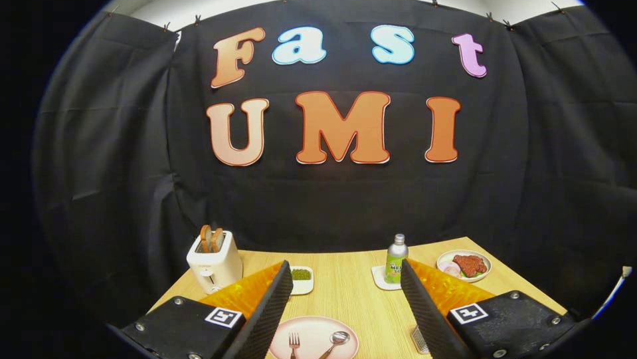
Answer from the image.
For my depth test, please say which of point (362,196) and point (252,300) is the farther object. point (362,196)
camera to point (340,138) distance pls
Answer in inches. 30.4
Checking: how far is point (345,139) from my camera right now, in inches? 30.4
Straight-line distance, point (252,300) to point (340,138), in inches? 28.8
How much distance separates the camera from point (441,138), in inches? 29.1
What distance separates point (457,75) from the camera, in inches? 26.1
